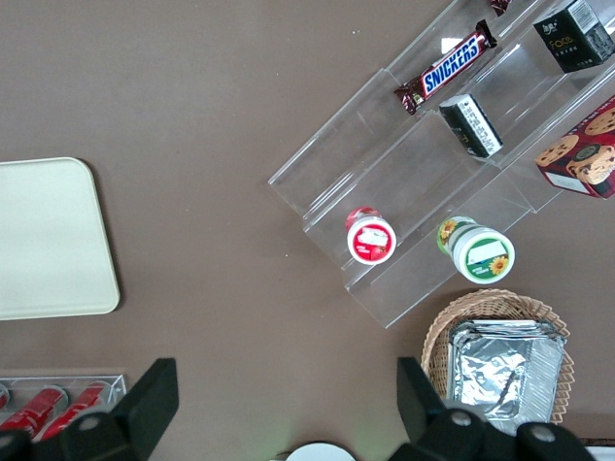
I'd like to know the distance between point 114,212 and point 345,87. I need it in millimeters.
Around 398 mm.
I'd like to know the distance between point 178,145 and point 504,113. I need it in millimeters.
Around 470 mm.
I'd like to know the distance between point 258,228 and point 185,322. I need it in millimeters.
Around 210 mm.
